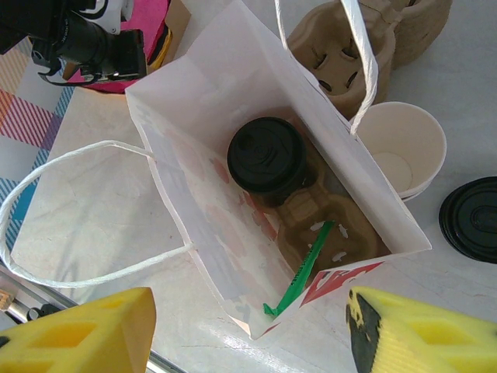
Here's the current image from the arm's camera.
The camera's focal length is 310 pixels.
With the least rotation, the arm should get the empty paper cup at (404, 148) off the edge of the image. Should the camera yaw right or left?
left
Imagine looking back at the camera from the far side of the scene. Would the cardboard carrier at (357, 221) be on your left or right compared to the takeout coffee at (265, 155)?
left
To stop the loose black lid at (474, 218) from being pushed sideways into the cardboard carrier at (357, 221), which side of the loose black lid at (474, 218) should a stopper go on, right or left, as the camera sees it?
left
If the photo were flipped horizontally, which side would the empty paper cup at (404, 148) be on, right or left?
left
